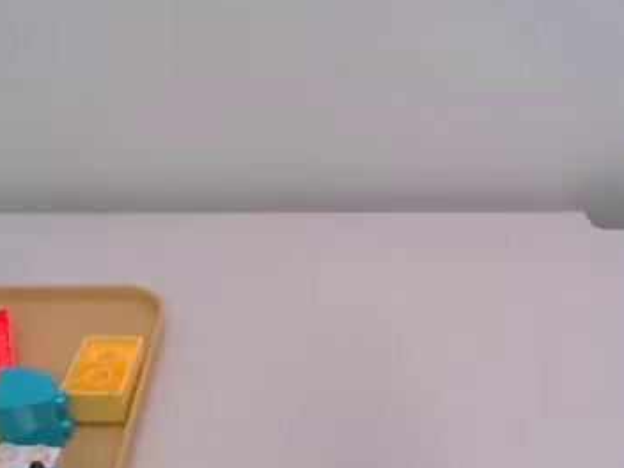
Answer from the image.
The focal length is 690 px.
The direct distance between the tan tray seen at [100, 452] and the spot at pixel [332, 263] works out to 21.6 centimetres.
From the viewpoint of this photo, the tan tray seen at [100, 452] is 34.2 centimetres away.
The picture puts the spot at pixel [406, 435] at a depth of 35.0 centimetres.
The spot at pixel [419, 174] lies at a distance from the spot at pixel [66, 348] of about 31.2 centimetres.
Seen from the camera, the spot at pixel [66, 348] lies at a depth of 41.4 centimetres.
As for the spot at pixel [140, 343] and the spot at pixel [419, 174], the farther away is the spot at pixel [419, 174].
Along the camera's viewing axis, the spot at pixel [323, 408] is 36.9 centimetres out.
